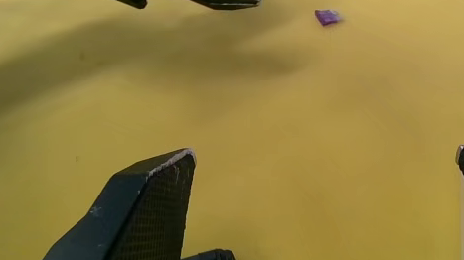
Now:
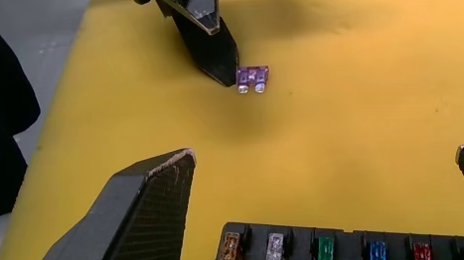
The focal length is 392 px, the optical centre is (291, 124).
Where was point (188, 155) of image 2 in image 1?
on the gripper
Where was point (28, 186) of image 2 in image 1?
out of view
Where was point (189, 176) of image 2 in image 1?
on the gripper
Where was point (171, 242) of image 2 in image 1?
on the gripper
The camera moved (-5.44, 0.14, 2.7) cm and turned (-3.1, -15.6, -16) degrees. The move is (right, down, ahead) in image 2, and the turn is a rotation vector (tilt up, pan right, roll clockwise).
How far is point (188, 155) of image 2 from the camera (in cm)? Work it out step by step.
Same point in image 1: it moves with the camera, so can't triangulate
Depth by eye ≈ 10.5 cm
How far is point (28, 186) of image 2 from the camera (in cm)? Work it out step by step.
Same point in image 1: out of view, so can't triangulate
Depth by eye ≈ 20.1 cm
